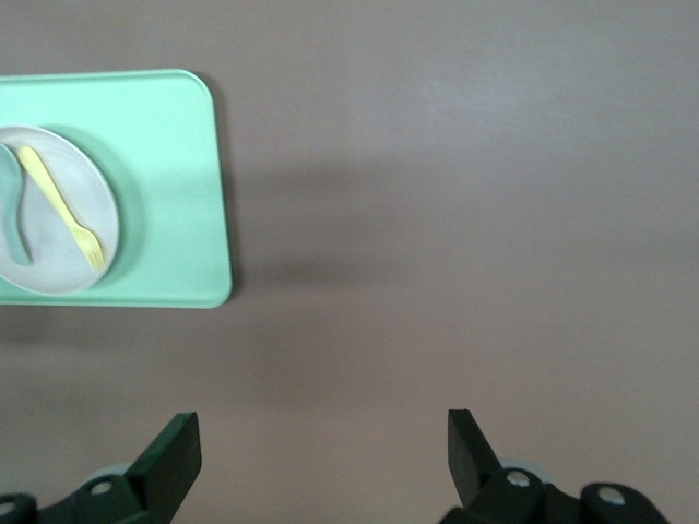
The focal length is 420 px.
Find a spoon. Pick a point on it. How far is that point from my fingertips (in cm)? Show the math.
Where the fingertips would meet: pixel (324, 417), depth ≈ 16.4 cm
Spoon: pixel (11, 174), depth ≈ 47.4 cm
Forward = object depth − fingertip depth = 47.4 − 16.4 = 31.0 cm
Right of the fingertips ≈ -37.5 cm
Down from the fingertips ≈ -16.1 cm
Straight-line distance = √(forward² + right² + down²) = √(31.0² + (-37.5)² + (-16.1)²) = 51.2 cm
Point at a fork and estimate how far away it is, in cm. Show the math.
Pixel: (30, 158)
Edges: (23, 146), (103, 266)
Size in pixels = √((103 − 23)² + (266 − 146)²) = 144 px
True size ≈ 15.7 cm
Distance = focal length × true size / size in pixels = 420 × 15.7 / 144 = 45.8 cm
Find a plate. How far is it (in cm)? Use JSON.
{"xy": [59, 270], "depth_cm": 52.0}
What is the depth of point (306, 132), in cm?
44.9
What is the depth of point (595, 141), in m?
0.421
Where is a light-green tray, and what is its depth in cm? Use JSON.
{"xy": [144, 124], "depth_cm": 46.1}
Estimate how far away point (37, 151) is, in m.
0.478
